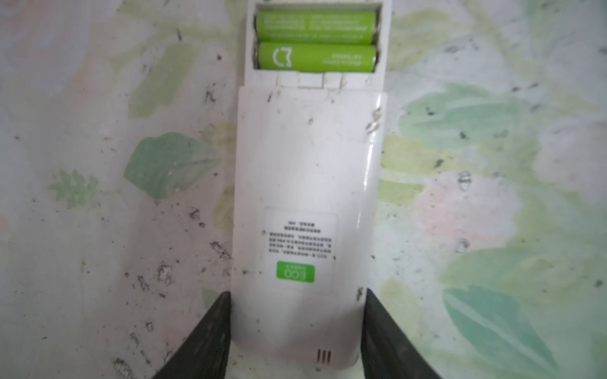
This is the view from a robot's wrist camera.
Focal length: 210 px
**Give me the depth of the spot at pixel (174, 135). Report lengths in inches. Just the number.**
4.2

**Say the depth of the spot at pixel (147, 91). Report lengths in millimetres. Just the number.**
107

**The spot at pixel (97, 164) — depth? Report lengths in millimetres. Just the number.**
117

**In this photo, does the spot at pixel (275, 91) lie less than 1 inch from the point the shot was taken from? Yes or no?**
no

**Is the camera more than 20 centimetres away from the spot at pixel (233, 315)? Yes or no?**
no

